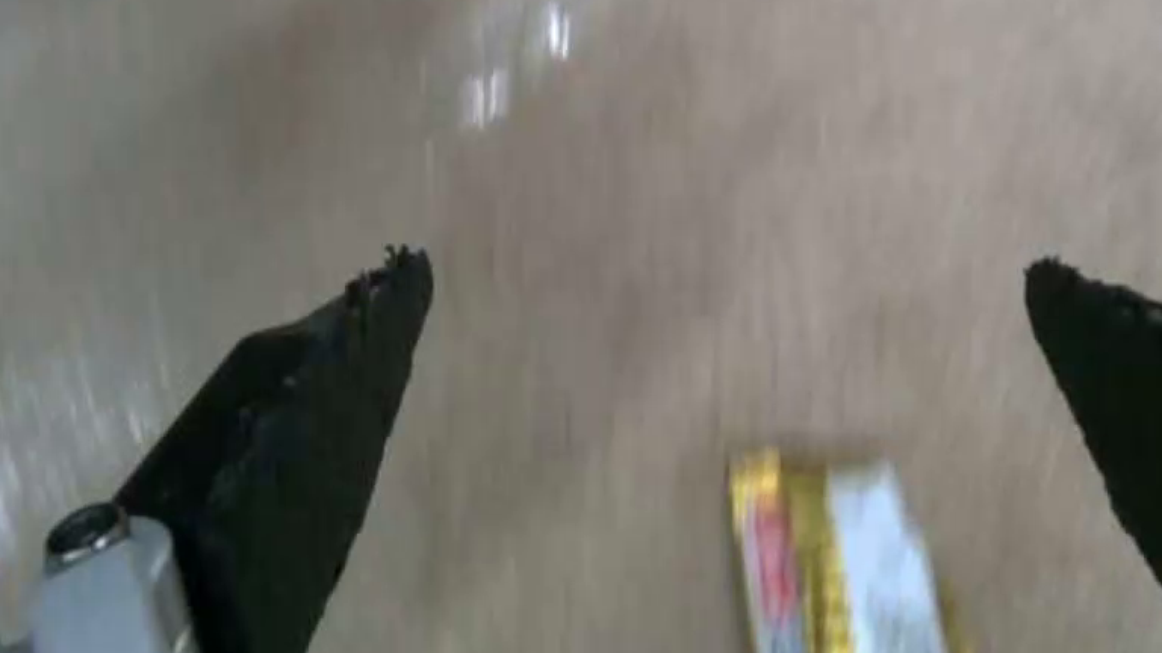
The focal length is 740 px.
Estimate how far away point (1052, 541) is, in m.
0.261
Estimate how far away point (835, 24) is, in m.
0.387
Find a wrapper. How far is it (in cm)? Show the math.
Pixel: (852, 614)
Edges: (748, 621), (937, 591)
Span in the image = √((937 − 748)² + (621 − 591)²) = 191 px
Real span ≈ 6.1 cm
Distance = focal length × real span ÷ span in the image = 740 × 6.1 ÷ 191 = 23.6 cm
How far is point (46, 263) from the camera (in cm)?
29.5
